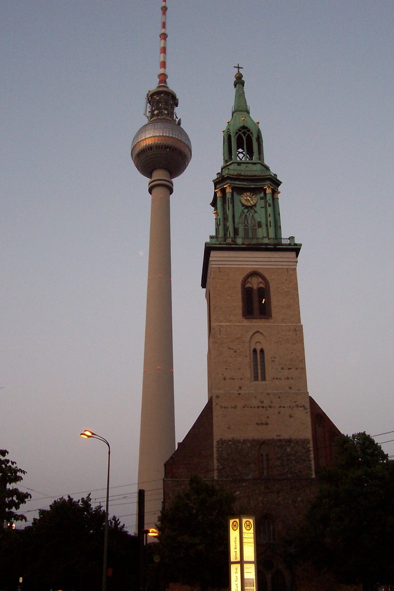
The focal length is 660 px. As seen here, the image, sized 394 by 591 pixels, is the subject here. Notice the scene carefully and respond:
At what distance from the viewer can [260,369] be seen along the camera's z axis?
4841cm

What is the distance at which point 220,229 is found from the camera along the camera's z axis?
5469 cm

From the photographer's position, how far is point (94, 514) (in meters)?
43.8

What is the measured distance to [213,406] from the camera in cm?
4666

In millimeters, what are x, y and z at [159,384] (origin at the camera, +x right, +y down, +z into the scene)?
(-3374, 7998, 58875)

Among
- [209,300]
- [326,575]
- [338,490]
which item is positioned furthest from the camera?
[209,300]

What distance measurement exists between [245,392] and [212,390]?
8.17 feet

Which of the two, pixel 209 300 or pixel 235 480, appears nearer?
pixel 235 480

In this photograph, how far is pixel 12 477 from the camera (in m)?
26.4

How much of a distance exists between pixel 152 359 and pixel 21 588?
21.5 m

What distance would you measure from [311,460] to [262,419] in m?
4.37

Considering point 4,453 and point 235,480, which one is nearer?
point 4,453

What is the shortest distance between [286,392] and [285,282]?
8.93 metres

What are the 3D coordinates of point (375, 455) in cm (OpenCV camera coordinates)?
(982, 878, 3597)

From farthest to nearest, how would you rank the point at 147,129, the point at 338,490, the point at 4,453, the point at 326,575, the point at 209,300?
1. the point at 147,129
2. the point at 209,300
3. the point at 326,575
4. the point at 338,490
5. the point at 4,453

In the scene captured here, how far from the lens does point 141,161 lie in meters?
72.2

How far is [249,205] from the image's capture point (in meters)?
55.9

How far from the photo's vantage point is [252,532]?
21031mm

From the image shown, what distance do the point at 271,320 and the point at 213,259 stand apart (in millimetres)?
6776

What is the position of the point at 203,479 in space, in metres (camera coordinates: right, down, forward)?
(0.40, 11.78, 41.91)

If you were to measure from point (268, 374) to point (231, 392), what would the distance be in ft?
10.2

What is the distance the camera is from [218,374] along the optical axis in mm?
47719

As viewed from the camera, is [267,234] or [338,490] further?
[267,234]
